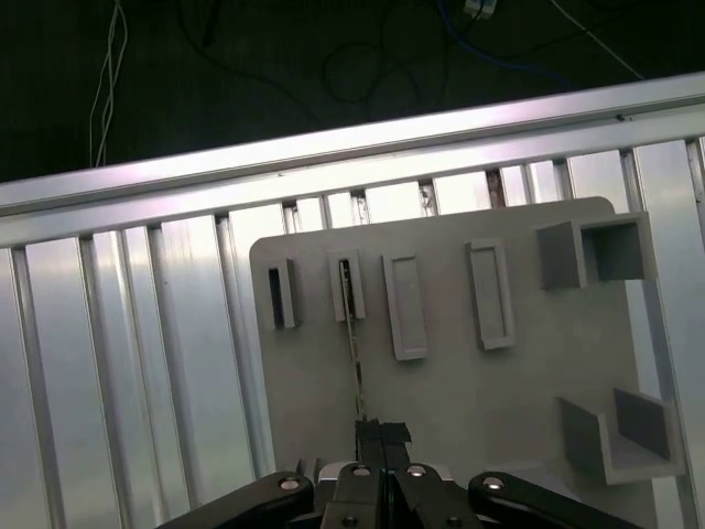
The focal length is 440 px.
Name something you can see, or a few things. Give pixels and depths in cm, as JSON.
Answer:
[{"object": "thin green ram stick", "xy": [355, 343], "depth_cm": 24.2}, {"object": "grey slotted fixture plate", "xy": [441, 398], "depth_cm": 24.2}]

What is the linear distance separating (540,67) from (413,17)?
1.138ft

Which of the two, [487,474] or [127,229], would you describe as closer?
[487,474]

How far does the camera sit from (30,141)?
3.600 feet

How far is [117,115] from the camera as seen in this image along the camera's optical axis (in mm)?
1093

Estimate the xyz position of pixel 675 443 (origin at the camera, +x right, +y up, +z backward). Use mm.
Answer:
(154, -82, -205)

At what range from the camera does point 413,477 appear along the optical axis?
115 mm

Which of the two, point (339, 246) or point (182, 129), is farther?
point (182, 129)

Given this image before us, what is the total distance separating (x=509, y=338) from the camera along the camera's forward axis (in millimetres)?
231

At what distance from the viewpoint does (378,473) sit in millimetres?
116

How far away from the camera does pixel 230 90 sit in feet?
3.574

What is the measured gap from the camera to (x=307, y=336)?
0.795ft

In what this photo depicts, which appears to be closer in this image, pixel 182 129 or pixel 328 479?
pixel 328 479

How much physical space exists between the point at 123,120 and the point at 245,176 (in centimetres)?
103.2

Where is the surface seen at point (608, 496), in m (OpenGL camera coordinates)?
(0.144, -0.126, -0.241)

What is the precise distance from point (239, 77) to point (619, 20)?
981 mm

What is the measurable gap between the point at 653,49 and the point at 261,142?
1287mm

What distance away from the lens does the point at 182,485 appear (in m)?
0.247
